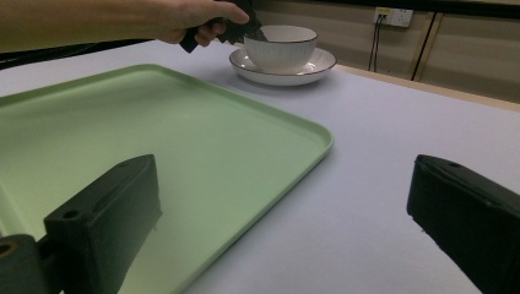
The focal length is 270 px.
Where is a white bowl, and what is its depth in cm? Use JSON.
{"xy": [280, 54], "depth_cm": 39.5}
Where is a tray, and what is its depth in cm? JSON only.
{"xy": [236, 150], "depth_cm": 27.3}
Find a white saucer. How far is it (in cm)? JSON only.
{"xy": [304, 76], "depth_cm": 38.7}
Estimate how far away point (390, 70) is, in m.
1.460
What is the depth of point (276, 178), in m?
0.239
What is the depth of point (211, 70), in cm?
47.9
